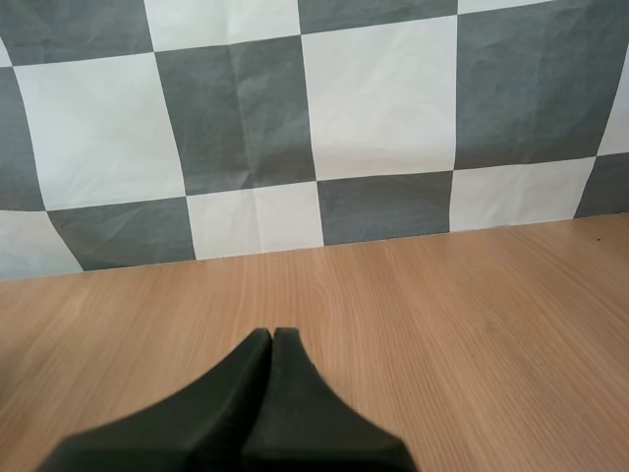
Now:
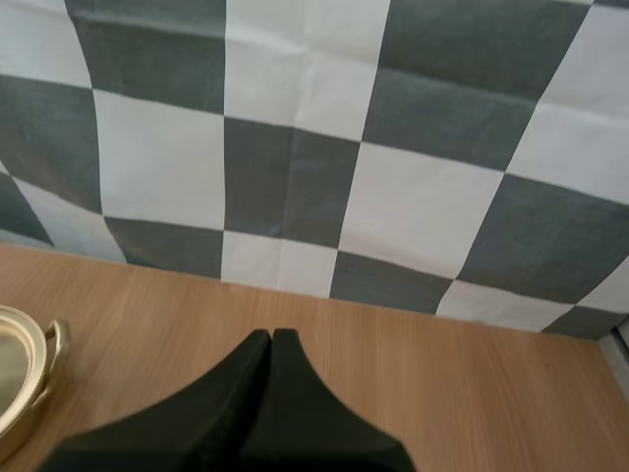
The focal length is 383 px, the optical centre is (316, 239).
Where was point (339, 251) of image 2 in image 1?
[318, 182]
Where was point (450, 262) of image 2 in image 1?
[440, 147]
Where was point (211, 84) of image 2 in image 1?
[133, 19]
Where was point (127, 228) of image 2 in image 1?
[76, 221]
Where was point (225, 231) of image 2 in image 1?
[188, 197]
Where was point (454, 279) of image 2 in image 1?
[453, 170]
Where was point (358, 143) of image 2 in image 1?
[298, 37]
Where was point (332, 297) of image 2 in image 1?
[328, 243]
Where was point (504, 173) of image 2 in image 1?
[457, 15]
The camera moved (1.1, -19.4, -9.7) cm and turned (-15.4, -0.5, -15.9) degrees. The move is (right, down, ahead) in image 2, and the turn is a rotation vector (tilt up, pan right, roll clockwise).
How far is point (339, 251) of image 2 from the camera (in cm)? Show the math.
Same point in image 1: (318, 182)
Lens distortion: small
Corrected for the turn = (318, 182) rotated by (15.4, 0.5, 15.9) degrees = (353, 75)
Shift in y = 75 - 251 = -176 px
Pixels from centre = 75 - 239 = -164 px
Depth = (focal length * move down - pixels from centre * move ahead) / shift = (383 * (-19.4) - (-164) * (-9.7)) / (-176) = (-7430.2 - 1590.8) / (-176) = -9021 / (-176) = 51.3 cm
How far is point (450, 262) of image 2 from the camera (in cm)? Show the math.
Same point in image 1: (440, 147)
Lens distortion: small
Corrected for the turn = (440, 147) rotated by (15.4, 0.5, 15.9) degrees = (493, 73)
Shift in y = 73 - 262 = -189 px
Pixels from centre = 73 - 239 = -166 px
Depth = (focal length * move down - pixels from centre * move ahead) / shift = (383 * (-19.4) - (-166) * (-9.7)) / (-189) = (-7430.2 - 1610.2) / (-189) = -9040.4 / (-189) = 47.8 cm
